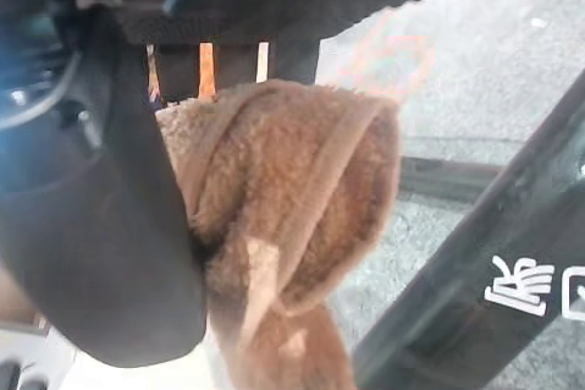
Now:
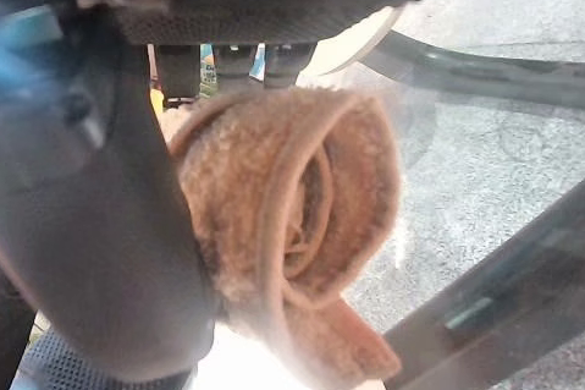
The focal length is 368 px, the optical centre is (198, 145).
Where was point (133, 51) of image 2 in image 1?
on the gripper
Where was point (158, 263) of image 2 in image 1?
moved
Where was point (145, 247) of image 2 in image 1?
moved
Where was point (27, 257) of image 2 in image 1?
on the gripper
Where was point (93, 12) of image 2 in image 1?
on the gripper
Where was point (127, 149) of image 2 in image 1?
on the gripper
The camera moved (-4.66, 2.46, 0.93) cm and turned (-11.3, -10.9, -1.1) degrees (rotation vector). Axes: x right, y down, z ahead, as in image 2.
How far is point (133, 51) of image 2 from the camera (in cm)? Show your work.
Match in image 1: it moves with the camera, so can't triangulate
Depth by eye: about 6.3 cm
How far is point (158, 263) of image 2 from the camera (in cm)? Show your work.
Match in image 1: it moved, so can't triangulate
Depth by eye: about 7.4 cm
